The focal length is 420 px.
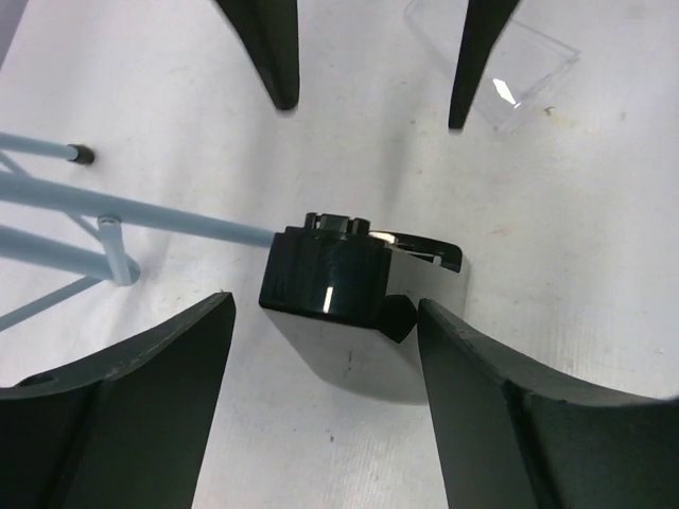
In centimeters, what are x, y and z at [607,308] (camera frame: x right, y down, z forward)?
(18.1, 3.3, 27.6)

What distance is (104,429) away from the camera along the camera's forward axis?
0.07 metres

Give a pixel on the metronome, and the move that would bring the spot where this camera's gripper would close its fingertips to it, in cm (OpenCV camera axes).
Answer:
(334, 278), offset (0.4, -1.2, -2.8)

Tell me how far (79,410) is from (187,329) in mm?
45

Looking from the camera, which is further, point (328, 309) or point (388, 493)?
point (388, 493)

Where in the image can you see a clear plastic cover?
(509,69)

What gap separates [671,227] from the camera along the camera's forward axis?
0.28 meters

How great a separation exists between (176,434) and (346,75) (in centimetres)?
33.6

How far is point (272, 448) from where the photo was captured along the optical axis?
0.31 meters

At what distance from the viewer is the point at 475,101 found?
12.97 inches

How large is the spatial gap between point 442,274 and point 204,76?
1.087ft

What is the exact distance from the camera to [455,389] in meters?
0.10

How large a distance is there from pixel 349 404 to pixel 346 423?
1.4 centimetres

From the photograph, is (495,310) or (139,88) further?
(139,88)

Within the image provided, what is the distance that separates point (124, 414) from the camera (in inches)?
3.05

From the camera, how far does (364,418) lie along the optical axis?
300 millimetres

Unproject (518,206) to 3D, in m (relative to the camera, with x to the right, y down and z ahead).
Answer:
(0.133, -0.039, 0.304)

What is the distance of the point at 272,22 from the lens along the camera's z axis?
14.9cm
